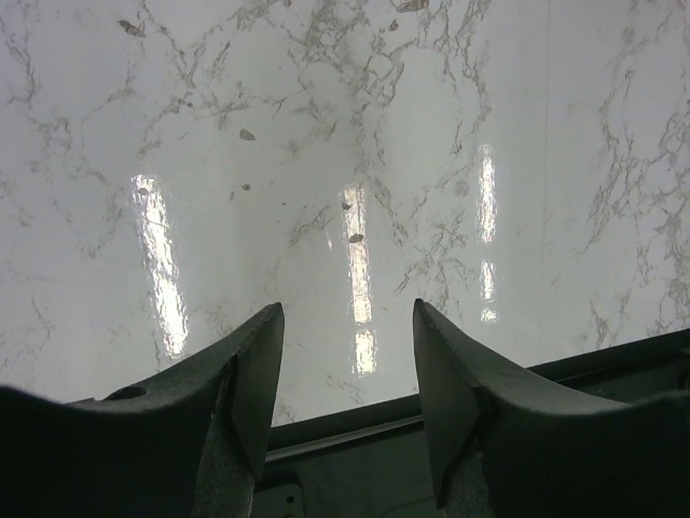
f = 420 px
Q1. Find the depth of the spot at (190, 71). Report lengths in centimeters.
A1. 26.0 cm

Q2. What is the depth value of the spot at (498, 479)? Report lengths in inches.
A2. 2.6 in

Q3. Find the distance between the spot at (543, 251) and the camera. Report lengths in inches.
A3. 14.3 in

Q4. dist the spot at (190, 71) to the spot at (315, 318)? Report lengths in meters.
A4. 0.185 m

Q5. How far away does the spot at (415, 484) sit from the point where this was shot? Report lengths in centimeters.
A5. 37.0 cm

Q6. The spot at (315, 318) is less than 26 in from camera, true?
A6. yes

